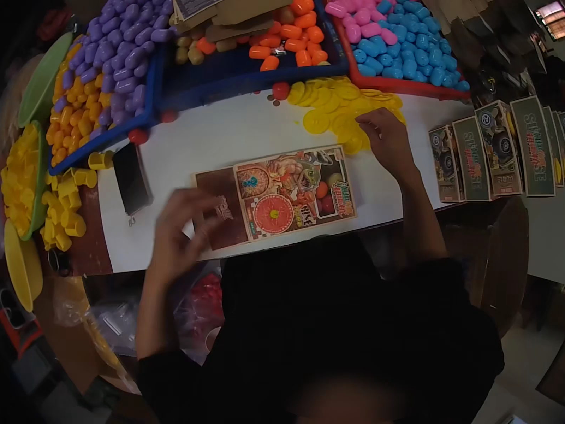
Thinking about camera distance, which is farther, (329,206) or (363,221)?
(363,221)

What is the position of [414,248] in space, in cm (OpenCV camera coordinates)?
(22.7, 6.5, 32.4)

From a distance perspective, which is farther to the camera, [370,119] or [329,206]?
[329,206]

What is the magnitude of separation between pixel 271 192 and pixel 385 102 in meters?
0.332

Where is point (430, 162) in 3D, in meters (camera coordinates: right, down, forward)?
(0.356, -0.123, 0.431)

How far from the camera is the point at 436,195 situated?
0.433 meters

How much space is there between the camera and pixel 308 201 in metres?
0.344

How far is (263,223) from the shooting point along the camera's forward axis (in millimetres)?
342

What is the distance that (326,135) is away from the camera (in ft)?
1.412

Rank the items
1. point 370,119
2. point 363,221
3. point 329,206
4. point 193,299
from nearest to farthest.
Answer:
point 370,119 < point 329,206 < point 363,221 < point 193,299

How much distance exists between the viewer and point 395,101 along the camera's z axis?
0.396 meters

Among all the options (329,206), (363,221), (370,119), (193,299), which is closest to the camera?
(370,119)

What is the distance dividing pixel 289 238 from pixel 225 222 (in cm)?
14.0

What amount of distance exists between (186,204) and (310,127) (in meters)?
0.285

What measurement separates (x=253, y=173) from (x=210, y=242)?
0.125 m

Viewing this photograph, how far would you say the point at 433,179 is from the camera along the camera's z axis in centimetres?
43.2

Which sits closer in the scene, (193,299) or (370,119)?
(370,119)

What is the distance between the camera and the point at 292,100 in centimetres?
38.9

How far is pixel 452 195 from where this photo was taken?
1.257 feet

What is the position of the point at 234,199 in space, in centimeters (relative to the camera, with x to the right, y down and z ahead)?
(-7.6, -2.0, 33.4)

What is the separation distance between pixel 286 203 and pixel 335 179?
9.4 centimetres

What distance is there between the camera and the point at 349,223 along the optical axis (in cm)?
42.9

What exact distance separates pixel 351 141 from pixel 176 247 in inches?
14.42
